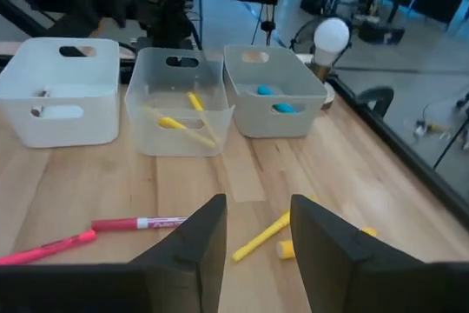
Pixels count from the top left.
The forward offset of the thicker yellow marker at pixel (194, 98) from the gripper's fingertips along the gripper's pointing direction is 40.9 cm.
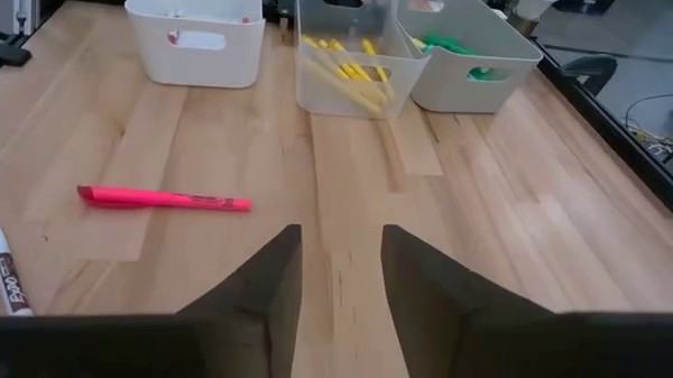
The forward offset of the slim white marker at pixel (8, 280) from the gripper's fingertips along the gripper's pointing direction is 9.7 cm.
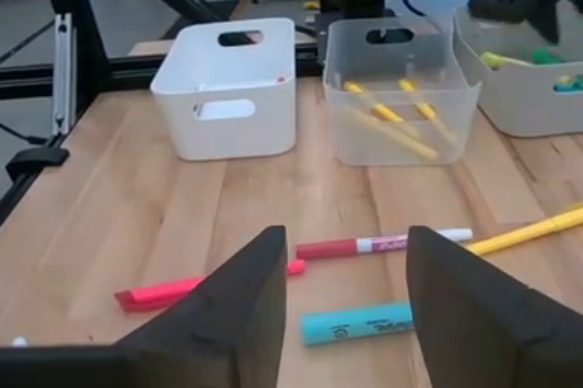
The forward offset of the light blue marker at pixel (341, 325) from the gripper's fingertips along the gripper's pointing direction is 15.2 cm.
